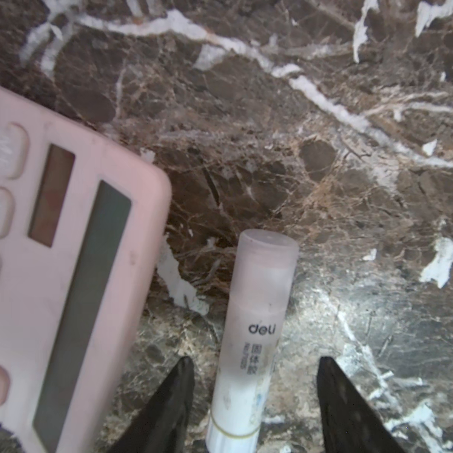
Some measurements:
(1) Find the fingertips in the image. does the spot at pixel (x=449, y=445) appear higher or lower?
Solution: Lower.
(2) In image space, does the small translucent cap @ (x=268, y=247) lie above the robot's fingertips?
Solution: Yes.
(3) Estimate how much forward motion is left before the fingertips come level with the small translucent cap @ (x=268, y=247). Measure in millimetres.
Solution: About 21 mm.
